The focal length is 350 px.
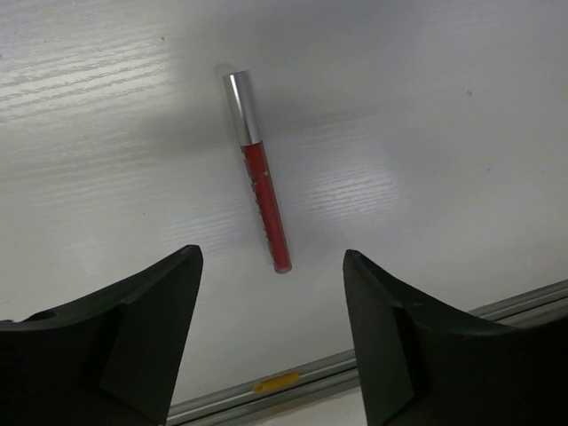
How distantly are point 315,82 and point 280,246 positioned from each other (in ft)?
0.345

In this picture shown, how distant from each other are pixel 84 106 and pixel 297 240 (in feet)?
0.495

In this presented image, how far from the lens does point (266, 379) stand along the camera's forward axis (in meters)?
0.292

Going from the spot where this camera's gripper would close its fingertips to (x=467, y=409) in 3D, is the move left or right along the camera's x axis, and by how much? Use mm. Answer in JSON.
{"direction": "right", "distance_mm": 35}

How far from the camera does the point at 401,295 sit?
9.2 centimetres

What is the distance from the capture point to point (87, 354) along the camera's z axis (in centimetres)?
6.7

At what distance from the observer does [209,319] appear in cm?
25.4

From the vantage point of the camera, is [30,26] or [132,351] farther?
[30,26]

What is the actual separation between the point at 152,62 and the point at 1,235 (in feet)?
0.433

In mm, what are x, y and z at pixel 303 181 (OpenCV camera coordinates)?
(12, -23, 229)

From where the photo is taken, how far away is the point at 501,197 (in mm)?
274

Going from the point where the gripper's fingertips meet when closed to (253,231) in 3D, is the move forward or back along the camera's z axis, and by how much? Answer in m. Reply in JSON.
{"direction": "forward", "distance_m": 0.085}

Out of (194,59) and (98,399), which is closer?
(98,399)

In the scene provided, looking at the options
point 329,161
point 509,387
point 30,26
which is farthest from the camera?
point 329,161

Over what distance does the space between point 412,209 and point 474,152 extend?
0.197 feet

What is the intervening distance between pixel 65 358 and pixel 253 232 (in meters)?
0.176

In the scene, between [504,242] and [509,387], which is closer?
[509,387]

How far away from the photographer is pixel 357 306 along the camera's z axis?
0.120 m

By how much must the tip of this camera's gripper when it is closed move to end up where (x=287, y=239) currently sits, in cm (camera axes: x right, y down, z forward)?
(0.9, -0.1, 9.3)

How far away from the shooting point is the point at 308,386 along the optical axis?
0.311 metres

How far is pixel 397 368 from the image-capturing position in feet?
0.253

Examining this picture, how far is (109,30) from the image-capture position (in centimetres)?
17.3

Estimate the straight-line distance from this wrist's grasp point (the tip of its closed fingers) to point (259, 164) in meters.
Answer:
0.076

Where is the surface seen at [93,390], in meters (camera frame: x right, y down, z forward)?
(-0.039, 0.035, 0.070)

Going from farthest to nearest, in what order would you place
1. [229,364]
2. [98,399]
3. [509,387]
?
[229,364], [98,399], [509,387]

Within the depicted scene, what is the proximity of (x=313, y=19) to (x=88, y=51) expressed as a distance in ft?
0.394

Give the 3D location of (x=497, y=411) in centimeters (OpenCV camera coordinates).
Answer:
(2.9, 2.7, 4.7)
